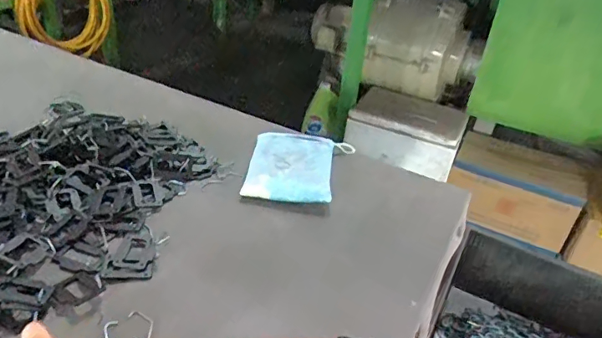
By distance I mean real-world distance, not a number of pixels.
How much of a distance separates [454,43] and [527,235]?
2.485ft

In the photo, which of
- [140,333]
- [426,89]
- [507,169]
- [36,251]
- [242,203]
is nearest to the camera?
[140,333]

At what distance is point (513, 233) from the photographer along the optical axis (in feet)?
5.998

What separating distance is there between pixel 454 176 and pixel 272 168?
120.6 cm

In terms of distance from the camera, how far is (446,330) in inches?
28.27

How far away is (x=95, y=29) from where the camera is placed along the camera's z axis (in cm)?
203.9

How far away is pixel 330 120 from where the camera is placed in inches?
74.26

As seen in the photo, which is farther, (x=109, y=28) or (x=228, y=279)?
(x=109, y=28)

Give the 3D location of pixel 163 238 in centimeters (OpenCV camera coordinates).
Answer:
(-15.9, 8.1, 55.9)

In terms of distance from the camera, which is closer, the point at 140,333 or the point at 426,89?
the point at 140,333

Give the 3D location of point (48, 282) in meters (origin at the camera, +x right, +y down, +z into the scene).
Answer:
(-0.254, 0.114, 0.489)

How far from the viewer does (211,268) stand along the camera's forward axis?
1.849ft

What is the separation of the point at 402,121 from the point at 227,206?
1183 mm

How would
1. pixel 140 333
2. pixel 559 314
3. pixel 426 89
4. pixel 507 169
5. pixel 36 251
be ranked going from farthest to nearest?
1. pixel 426 89
2. pixel 507 169
3. pixel 559 314
4. pixel 36 251
5. pixel 140 333

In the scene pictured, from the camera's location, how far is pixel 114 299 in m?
0.474

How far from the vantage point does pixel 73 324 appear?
0.449 m

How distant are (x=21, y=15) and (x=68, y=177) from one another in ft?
5.020

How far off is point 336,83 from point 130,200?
159.5 centimetres

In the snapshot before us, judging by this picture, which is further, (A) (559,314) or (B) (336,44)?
(B) (336,44)

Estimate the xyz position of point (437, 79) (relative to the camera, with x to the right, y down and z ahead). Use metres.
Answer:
(0.549, -0.361, 1.947)

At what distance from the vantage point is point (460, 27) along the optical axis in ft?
5.753

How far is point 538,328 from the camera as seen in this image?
2.436 ft
